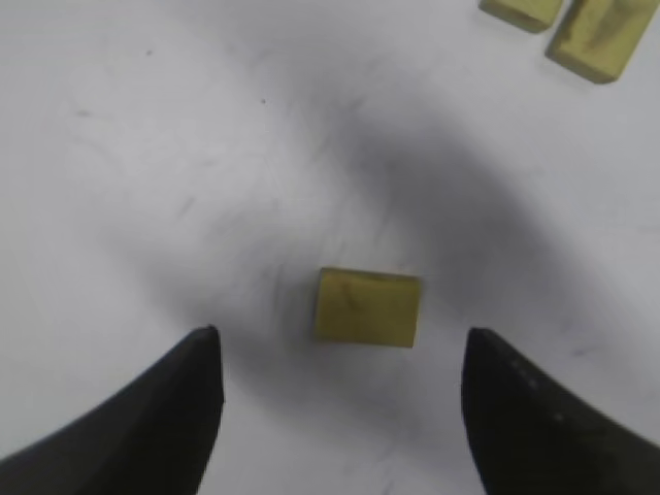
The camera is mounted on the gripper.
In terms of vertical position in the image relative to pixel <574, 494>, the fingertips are further up.
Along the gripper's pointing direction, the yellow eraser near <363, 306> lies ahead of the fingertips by 0.04 metres.
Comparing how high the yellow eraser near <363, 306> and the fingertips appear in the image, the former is higher.
